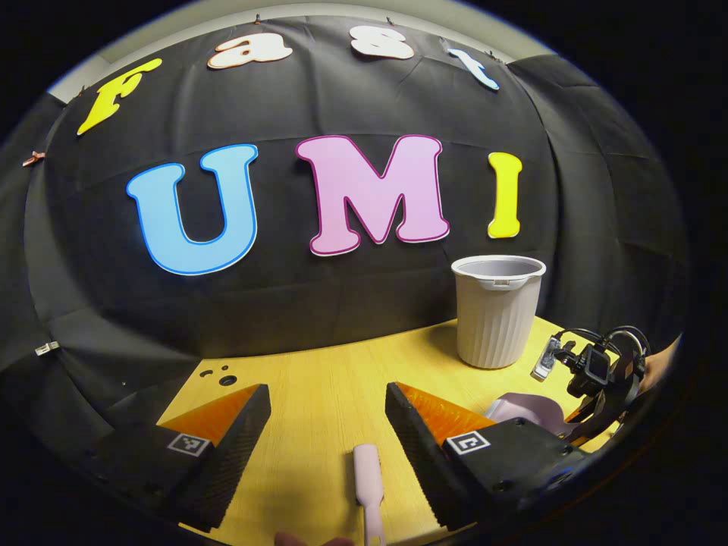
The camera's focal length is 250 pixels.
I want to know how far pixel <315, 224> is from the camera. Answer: 47.5cm
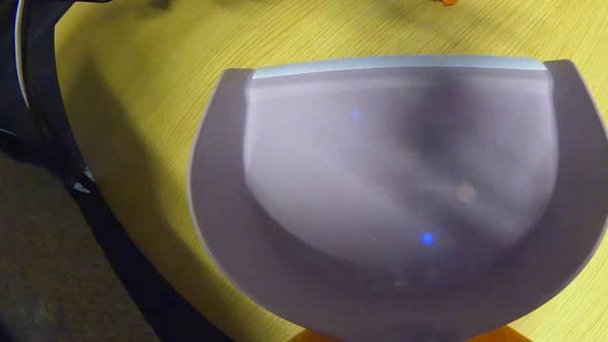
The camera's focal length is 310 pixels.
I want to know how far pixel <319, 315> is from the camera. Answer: 11.5cm
